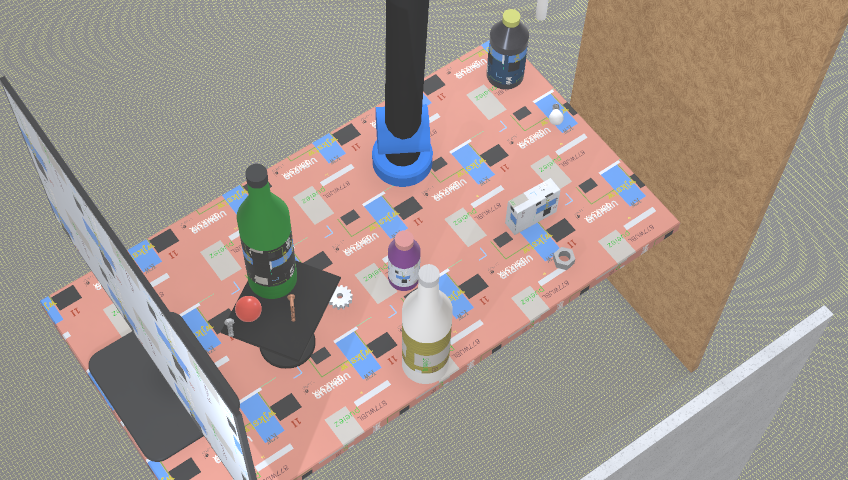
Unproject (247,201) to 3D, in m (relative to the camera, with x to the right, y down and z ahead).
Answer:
(-0.249, -0.054, 2.022)

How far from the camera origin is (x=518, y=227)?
2.416 meters

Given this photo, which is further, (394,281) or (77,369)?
(77,369)

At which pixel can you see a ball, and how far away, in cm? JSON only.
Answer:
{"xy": [248, 308], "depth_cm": 215.5}

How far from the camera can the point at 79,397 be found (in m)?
3.231

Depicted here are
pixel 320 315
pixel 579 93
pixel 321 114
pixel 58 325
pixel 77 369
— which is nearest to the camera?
pixel 320 315

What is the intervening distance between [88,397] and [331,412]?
1.145m

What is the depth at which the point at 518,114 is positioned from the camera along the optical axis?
2557 millimetres

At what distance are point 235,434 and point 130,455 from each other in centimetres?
141.9

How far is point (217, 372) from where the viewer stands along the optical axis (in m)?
2.286

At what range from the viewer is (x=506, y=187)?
97.65 inches

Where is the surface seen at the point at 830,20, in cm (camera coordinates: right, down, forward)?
(62.3, -33.6, 219.9)

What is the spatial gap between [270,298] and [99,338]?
32.1 centimetres

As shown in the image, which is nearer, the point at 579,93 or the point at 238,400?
the point at 238,400

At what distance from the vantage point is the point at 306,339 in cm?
217.2

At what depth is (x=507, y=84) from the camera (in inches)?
101.19

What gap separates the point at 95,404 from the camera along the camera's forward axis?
3223 mm

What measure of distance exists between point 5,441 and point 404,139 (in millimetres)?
1346
